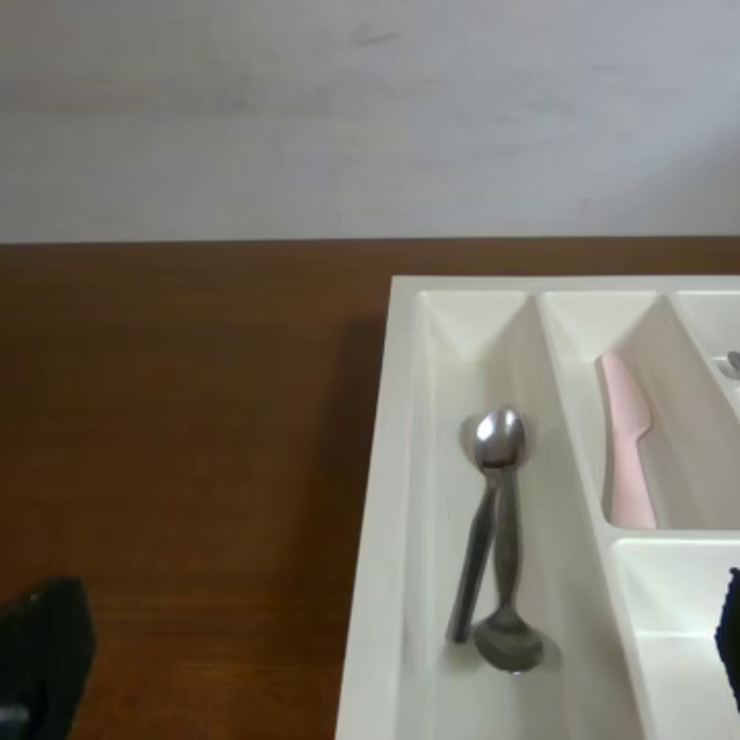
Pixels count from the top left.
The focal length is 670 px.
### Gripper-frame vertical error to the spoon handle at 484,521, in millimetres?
136 millimetres down.

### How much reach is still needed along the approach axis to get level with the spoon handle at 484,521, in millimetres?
Approx. 189 millimetres.

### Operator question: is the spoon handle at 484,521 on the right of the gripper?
Yes.

